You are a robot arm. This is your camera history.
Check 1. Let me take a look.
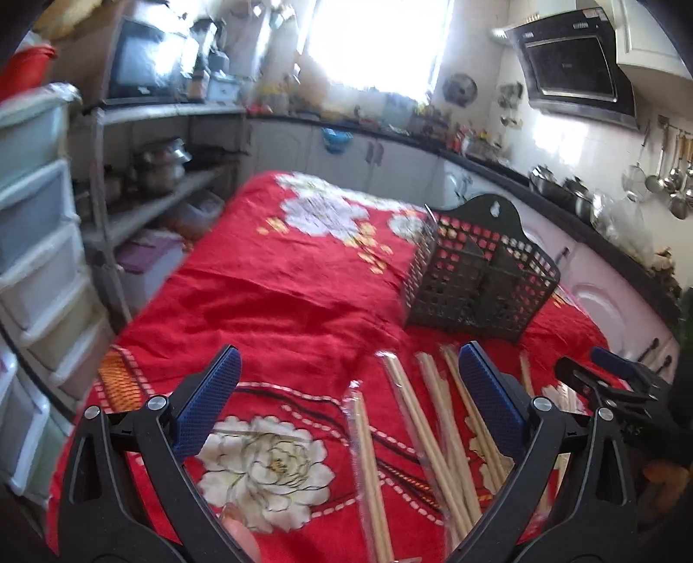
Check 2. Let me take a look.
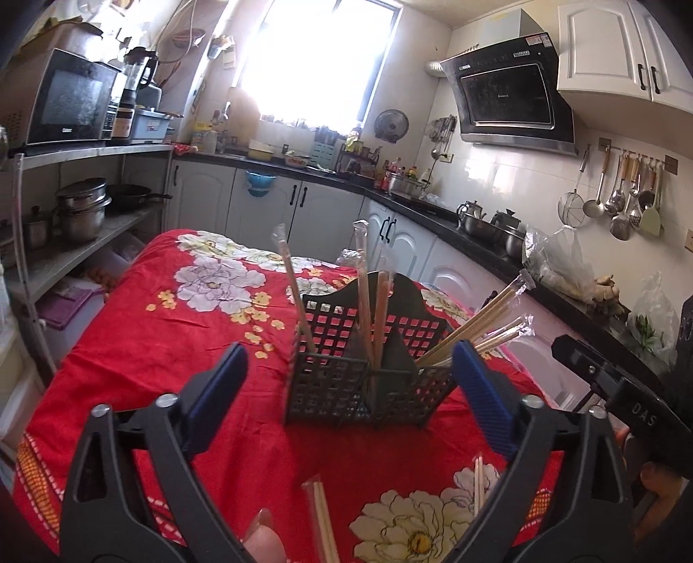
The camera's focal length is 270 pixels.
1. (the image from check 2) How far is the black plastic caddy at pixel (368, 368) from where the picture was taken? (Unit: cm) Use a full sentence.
The image puts the black plastic caddy at pixel (368, 368) at a depth of 22.2 centimeters.
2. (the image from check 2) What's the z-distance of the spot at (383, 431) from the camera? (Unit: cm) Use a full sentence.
From the look of it, the spot at (383, 431) is 26.5 centimeters from the camera.
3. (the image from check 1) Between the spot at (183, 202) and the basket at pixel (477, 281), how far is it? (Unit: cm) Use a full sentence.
The 3D distance between the basket at pixel (477, 281) and the spot at (183, 202) comes to 127.2 centimeters.
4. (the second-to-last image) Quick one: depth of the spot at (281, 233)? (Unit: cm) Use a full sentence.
The depth of the spot at (281, 233) is 40.7 centimeters.
